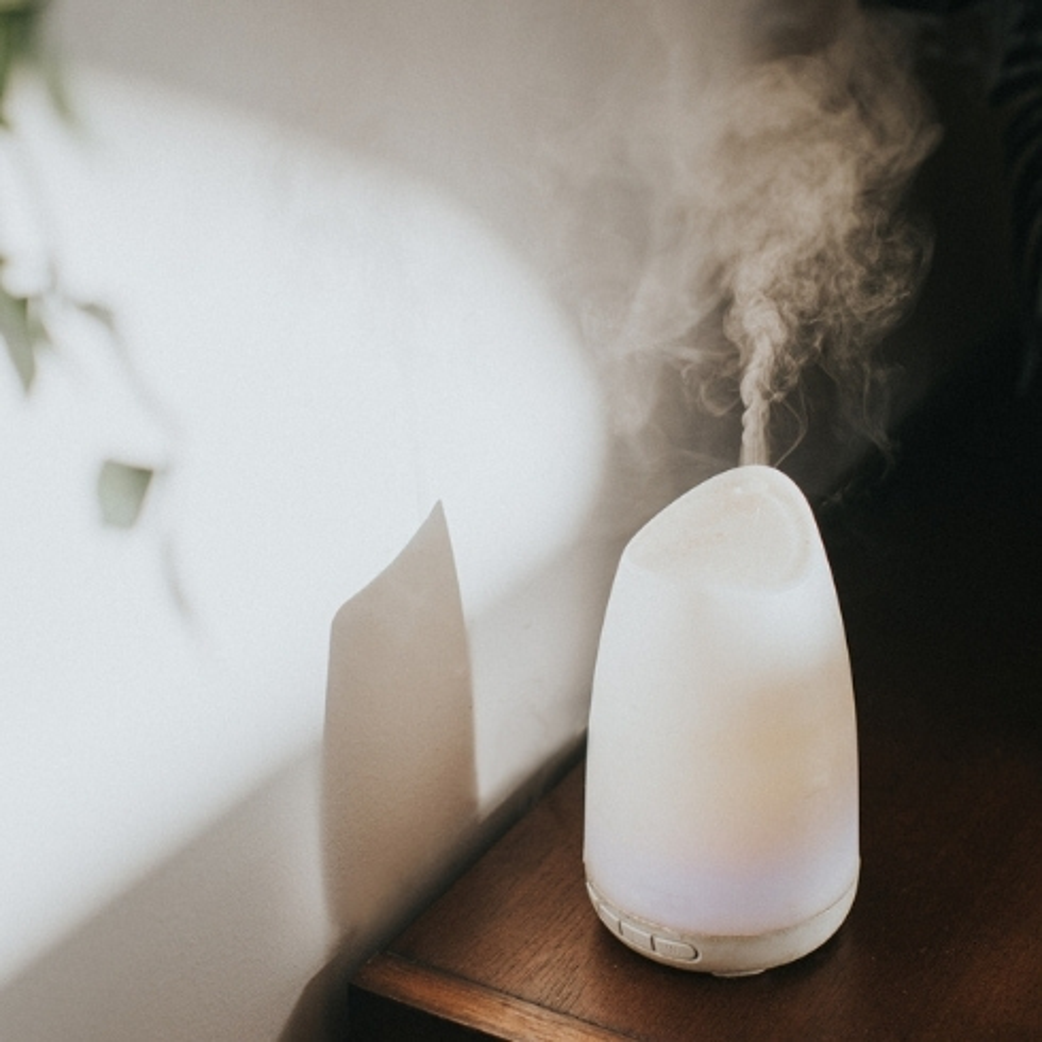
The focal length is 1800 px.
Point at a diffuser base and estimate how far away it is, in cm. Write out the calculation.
Pixel: (724, 945)
Opposite edges: (600, 919), (828, 938)
Size in pixels = √((828 - 600)² + (938 - 919)²) = 229 px
Real size ≈ 8.3 cm
Depth = focal length · real size / size in pixels = 1800 · 8.3 / 229 = 65.2 cm
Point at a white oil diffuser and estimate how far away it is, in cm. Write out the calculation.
Pixel: (721, 734)
Opposite edges: (717, 972), (730, 471)
Size in pixels = √((730 - 717)² + (972 - 471)²) = 501 px
Real size ≈ 17.7 cm
Depth = focal length · real size / size in pixels = 1800 · 17.7 / 501 = 63.6 cm
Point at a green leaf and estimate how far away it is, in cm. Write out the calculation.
Pixel: (122, 492)
Opposite edges: (118, 526), (126, 464)
Size in pixels = √((126 - 118)² + (526 - 464)²) = 63 px
Real size ≈ 1.9 cm
Depth = focal length · real size / size in pixels = 1800 · 1.9 / 63 = 54.3 cm
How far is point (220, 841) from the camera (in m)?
0.621
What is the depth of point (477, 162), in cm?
69.3
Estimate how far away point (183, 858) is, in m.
0.607
